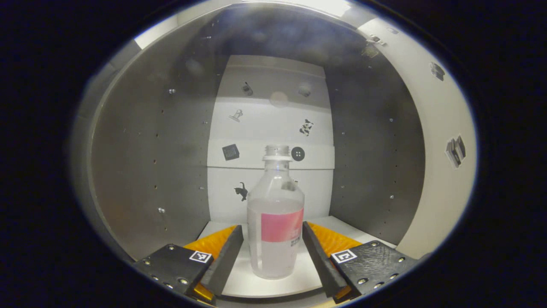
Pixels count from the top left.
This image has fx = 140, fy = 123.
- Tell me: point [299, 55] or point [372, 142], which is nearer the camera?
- Point [372, 142].
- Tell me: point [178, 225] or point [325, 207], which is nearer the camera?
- Point [178, 225].
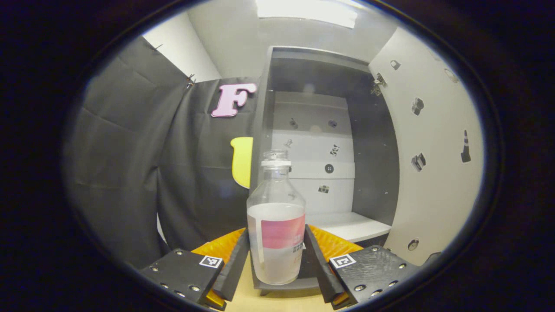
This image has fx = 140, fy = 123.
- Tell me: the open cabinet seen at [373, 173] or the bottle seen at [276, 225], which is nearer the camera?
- The bottle.
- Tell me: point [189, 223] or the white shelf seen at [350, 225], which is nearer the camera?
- The white shelf seen at [350, 225].
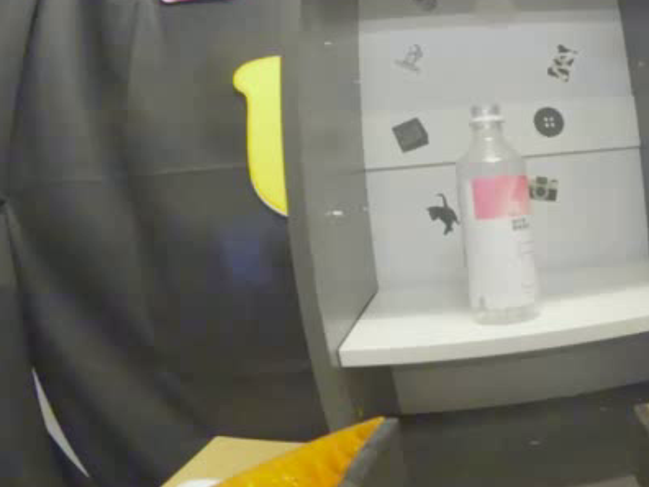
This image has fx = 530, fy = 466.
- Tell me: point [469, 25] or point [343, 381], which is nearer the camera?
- Point [343, 381].
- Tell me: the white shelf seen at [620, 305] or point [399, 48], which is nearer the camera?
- The white shelf seen at [620, 305].
